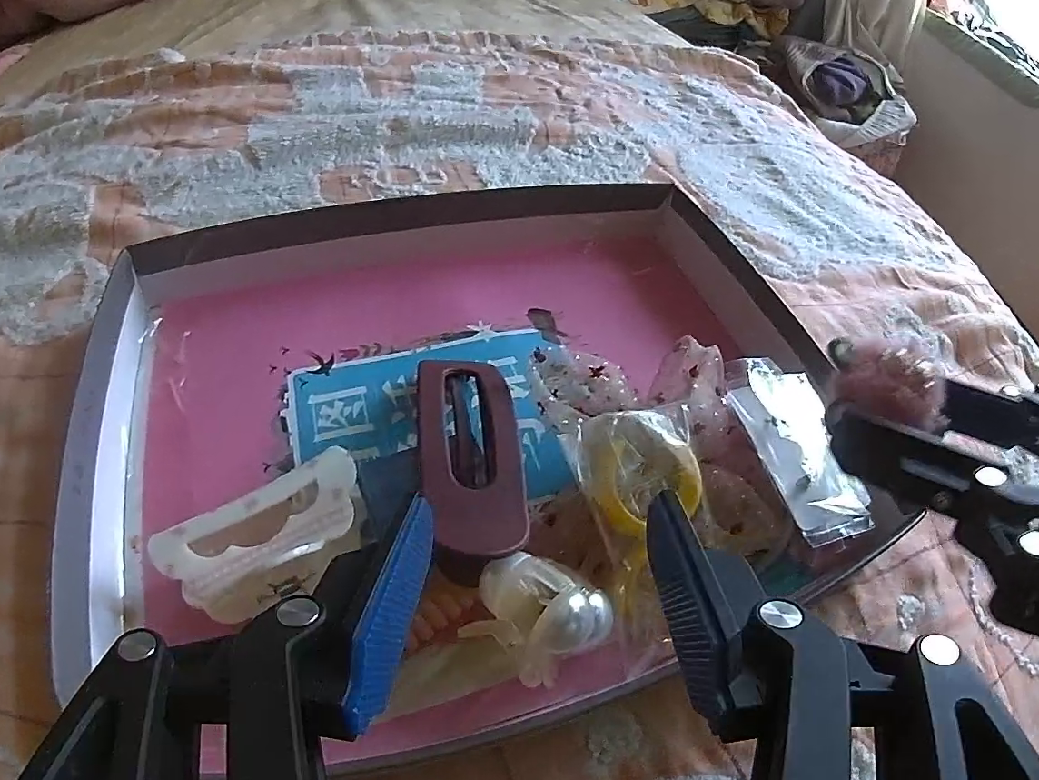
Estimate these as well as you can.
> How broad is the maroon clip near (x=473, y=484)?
about 0.031 m
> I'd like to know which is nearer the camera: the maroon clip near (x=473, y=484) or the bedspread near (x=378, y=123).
the maroon clip
